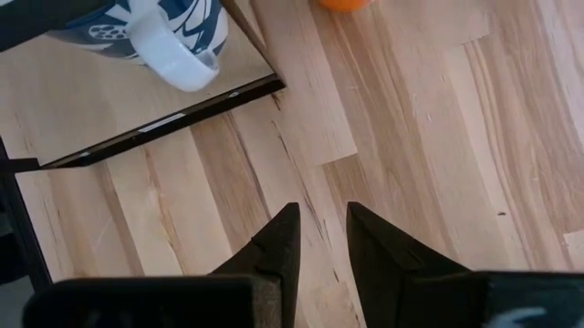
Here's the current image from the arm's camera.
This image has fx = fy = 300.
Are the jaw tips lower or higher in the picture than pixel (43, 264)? higher
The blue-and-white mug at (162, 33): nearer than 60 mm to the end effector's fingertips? no
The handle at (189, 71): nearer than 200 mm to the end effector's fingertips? yes
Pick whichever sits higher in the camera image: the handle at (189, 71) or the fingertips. the handle at (189, 71)
